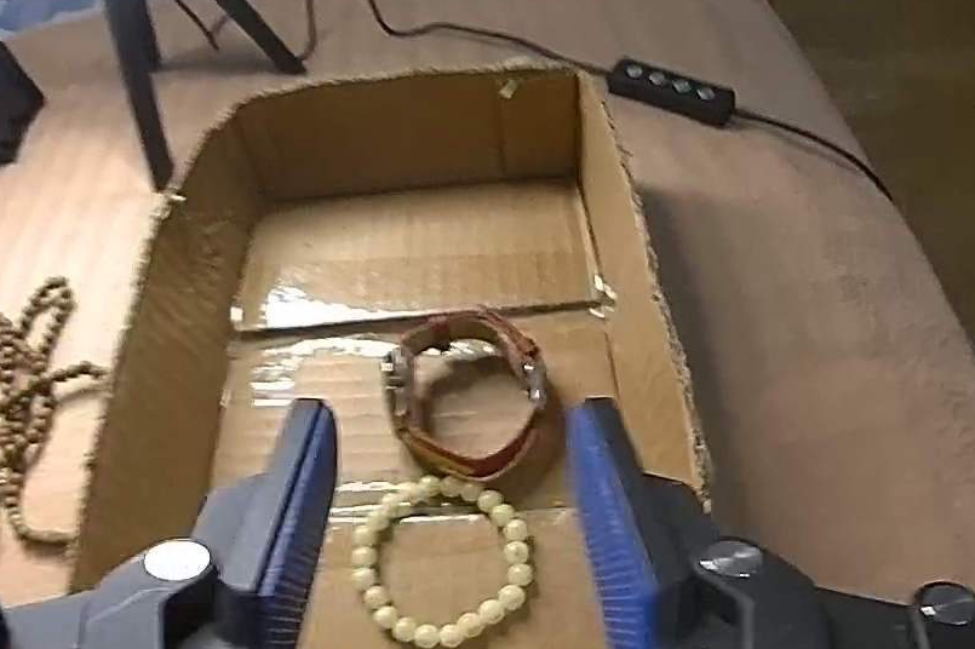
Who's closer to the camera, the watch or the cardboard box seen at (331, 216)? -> The watch.
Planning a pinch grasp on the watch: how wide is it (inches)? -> 2.4 inches.
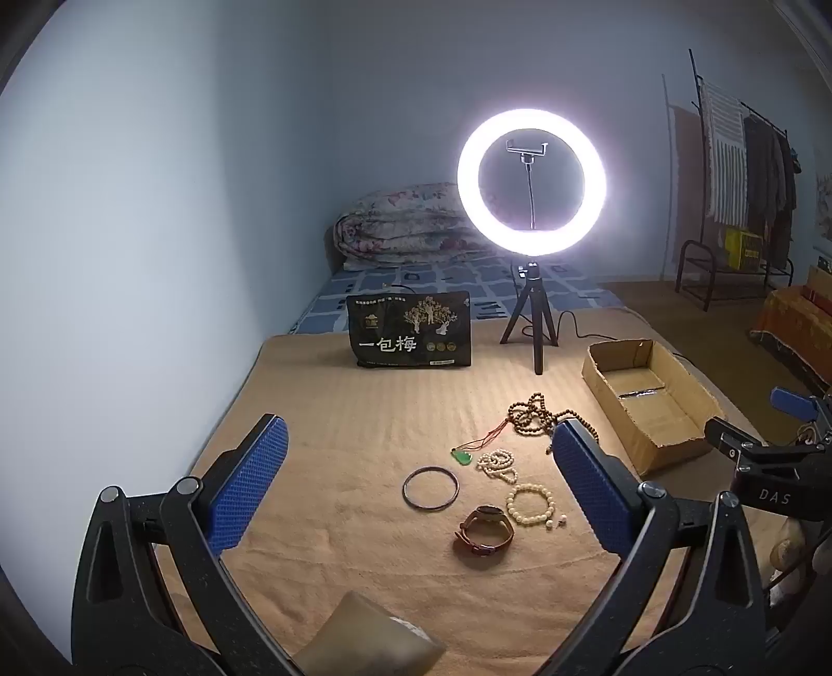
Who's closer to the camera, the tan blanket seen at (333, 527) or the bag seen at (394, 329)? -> The tan blanket.
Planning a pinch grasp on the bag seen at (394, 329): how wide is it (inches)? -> 5.6 inches.
